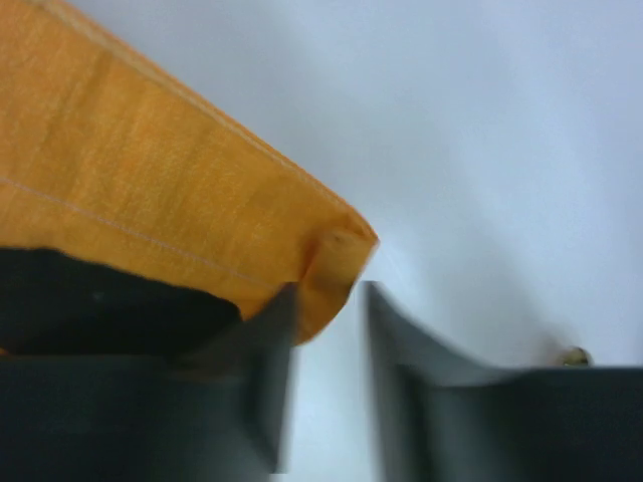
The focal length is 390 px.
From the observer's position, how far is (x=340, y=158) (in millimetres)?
282

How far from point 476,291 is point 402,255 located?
6.4cm

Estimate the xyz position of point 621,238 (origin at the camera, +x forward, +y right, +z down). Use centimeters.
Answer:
(31.5, 23.9, -0.3)

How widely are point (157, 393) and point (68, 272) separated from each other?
15.7 cm

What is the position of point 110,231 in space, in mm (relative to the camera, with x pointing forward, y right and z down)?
(200, -111, -5)

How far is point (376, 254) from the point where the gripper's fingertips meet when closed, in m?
0.139

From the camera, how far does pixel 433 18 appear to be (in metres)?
0.297

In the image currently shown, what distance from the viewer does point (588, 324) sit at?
30.8cm

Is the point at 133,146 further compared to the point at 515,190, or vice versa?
the point at 515,190

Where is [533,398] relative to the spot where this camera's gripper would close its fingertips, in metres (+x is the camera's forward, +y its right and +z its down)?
(-0.085, 0.033, 0.007)

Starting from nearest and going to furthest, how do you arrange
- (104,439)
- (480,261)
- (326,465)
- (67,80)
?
1. (104,439)
2. (67,80)
3. (326,465)
4. (480,261)

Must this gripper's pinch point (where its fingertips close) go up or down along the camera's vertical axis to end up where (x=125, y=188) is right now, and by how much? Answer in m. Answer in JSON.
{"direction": "up", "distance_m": 0.046}

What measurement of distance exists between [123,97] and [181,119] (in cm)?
2.9

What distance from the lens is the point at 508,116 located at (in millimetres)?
303

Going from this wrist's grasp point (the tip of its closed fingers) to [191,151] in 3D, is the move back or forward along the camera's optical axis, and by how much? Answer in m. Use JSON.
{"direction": "forward", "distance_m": 0.059}

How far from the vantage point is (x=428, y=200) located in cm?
29.1

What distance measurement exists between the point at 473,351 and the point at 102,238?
0.613 feet

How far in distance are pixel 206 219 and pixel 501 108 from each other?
0.780 feet

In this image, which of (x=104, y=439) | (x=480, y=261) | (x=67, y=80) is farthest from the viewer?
(x=480, y=261)

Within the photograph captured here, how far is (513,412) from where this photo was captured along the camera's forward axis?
72 mm

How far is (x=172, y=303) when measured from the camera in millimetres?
223

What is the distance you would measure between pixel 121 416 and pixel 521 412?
0.069 meters

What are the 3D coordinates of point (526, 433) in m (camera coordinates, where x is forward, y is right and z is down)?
(0.067, 0.035, 0.033)

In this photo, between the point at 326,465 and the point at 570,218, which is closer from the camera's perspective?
the point at 326,465

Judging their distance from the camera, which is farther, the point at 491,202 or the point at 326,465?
the point at 491,202

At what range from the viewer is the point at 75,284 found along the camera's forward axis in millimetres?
203

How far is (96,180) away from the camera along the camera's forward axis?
19.4 centimetres
